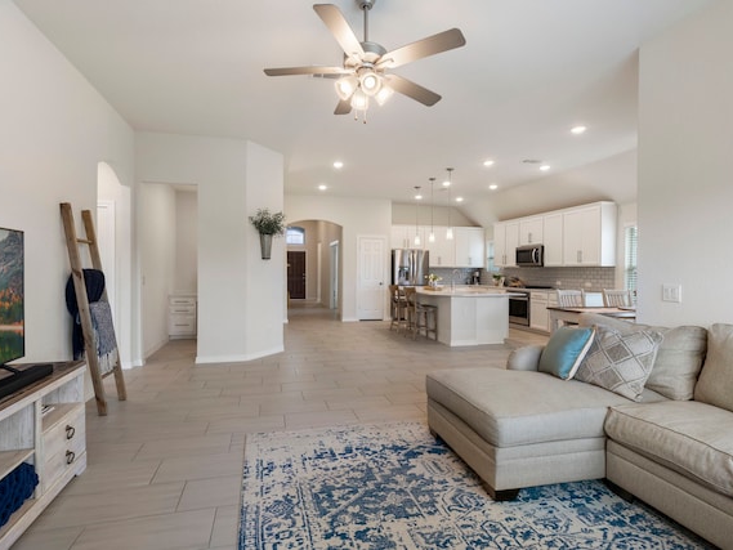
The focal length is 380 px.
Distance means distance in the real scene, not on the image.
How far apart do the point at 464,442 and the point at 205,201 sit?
410 cm

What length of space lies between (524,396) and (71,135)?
3.87 m

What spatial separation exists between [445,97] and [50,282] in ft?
12.3

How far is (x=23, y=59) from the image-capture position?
2.40 meters

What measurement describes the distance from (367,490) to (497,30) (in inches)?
122

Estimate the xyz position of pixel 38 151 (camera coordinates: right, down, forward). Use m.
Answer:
(-2.26, -0.85, 2.55)

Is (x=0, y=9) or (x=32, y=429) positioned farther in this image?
(x=0, y=9)

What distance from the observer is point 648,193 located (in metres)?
2.89

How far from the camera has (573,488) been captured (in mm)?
2187

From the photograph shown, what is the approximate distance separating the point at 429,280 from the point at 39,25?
292 inches

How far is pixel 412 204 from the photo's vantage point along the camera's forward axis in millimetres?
9951

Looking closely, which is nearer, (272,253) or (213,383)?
(213,383)

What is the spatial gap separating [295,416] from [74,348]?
1941 millimetres

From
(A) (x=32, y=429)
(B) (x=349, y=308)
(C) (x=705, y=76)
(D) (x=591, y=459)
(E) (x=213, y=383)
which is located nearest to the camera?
(A) (x=32, y=429)

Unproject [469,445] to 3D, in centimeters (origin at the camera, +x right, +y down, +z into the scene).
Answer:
(60, 99, 224)

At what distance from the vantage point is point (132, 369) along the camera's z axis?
4.52m

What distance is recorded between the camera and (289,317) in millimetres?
9580

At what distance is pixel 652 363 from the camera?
7.69 feet

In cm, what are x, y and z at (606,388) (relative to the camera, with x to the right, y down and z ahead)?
(145, 69, 236)

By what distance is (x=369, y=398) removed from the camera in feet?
11.8

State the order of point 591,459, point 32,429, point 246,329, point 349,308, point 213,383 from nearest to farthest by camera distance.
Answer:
point 32,429 < point 591,459 < point 213,383 < point 246,329 < point 349,308

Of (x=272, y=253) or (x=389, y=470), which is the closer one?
(x=389, y=470)

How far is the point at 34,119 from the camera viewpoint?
8.18ft
